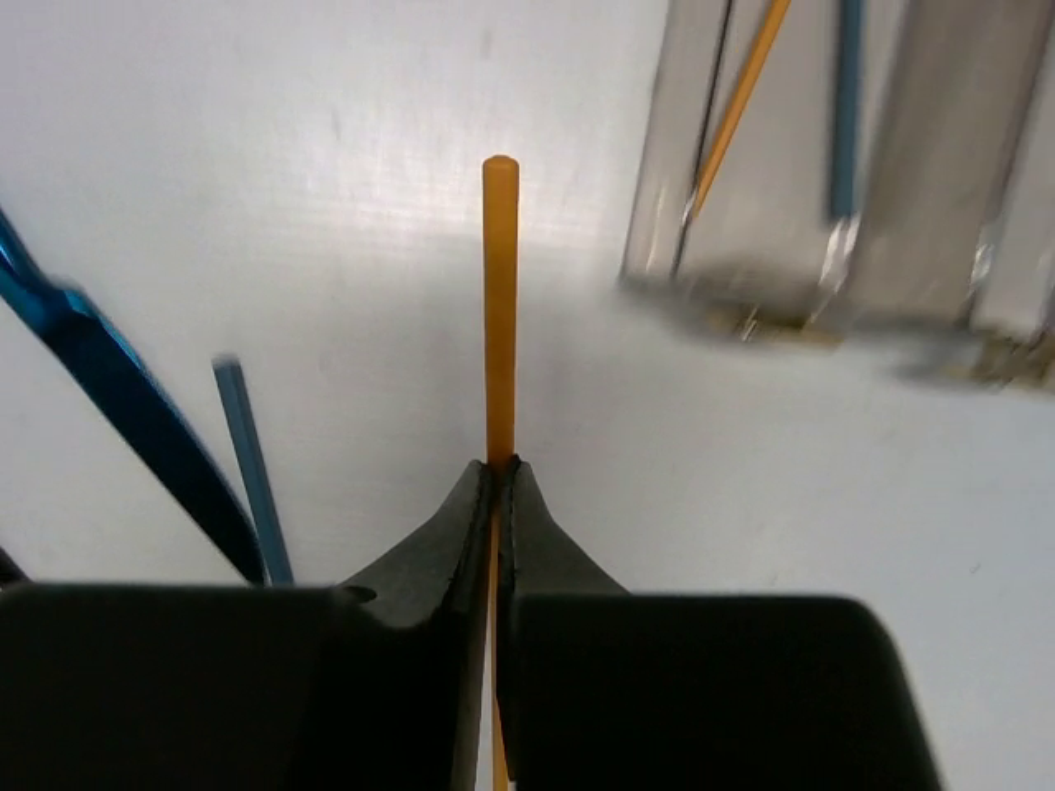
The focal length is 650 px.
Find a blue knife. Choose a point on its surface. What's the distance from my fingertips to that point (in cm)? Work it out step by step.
Where the fingertips would meet: pixel (500, 477), depth ≈ 14.9 cm
Blue knife: pixel (60, 317), depth ≈ 20.7 cm
Ahead = object depth - fingertip depth = 20.7 - 14.9 = 5.8 cm
Right of the fingertips ≈ -14.5 cm
Down from the fingertips ≈ -4.5 cm
Straight-line distance = √(ahead² + right² + down²) = √(5.8² + (-14.5)² + (-4.5)²) = 16.3 cm
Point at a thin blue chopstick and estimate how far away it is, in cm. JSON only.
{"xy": [225, 366], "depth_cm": 21.6}
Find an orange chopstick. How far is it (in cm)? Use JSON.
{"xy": [722, 144], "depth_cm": 21.5}
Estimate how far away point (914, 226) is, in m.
0.227
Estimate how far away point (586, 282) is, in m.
0.222
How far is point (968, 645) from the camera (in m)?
0.263
